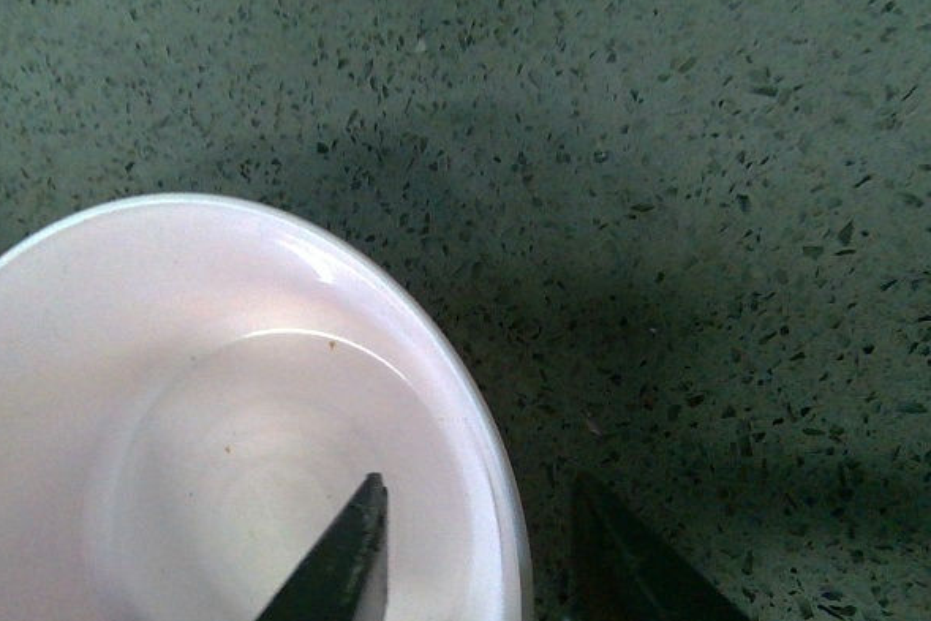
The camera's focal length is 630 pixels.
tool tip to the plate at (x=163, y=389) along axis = 4 centimeters
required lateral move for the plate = left
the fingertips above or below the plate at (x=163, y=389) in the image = below
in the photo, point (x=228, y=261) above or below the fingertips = above
